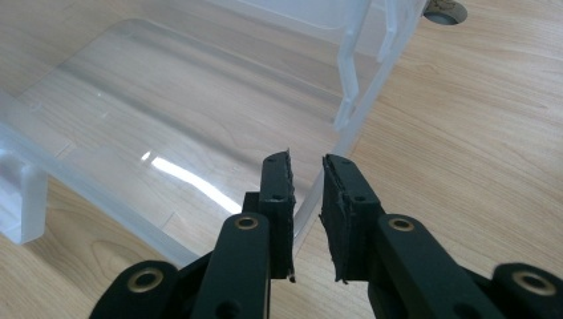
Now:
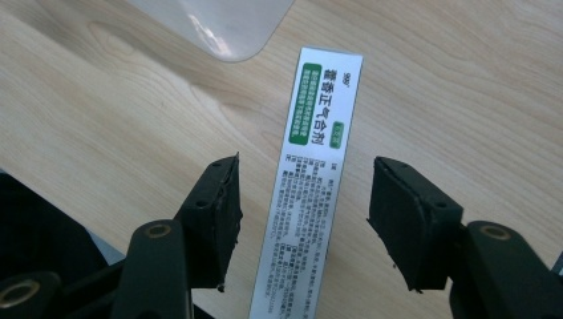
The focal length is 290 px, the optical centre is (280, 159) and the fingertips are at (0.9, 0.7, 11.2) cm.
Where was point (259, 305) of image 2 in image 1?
out of view
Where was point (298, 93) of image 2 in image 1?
out of view
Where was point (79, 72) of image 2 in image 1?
[66, 306]
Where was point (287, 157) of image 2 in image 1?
out of view
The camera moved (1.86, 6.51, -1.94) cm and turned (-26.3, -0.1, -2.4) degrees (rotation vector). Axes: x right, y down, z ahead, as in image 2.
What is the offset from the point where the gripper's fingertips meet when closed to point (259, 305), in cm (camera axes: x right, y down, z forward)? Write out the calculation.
Match in image 1: out of view, so can't triangulate
Depth by eye: about 12.1 cm
Right of the camera = (x - centre x) * depth / focal length = (259 - 280) * 12.1 / 290 = -0.9 cm
Down from the camera = (y - centre y) * depth / focal length = (305 - 159) * 12.1 / 290 = 6.1 cm
From the fingertips = (right, down, depth) - fingertips = (-0.9, 6.1, 12.1) - (0.9, 0.7, 11.2) = (-1.8, 5.4, 0.9) cm
Is that point where the fingertips would close? no
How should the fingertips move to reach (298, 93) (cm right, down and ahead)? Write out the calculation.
Match in image 1: out of view, so can't triangulate
Depth by eye: about 12.7 cm
Right of the camera = (x - centre x) * depth / focal length = (298 - 280) * 12.7 / 290 = 0.8 cm
Down from the camera = (y - centre y) * depth / focal length = (93 - 159) * 12.7 / 290 = -2.9 cm
From the fingertips = (right, down, depth) - fingertips = (0.8, -2.9, 12.7) - (0.9, 0.7, 11.2) = (-0.1, -3.6, 1.5) cm
Is that point where the fingertips would close? no
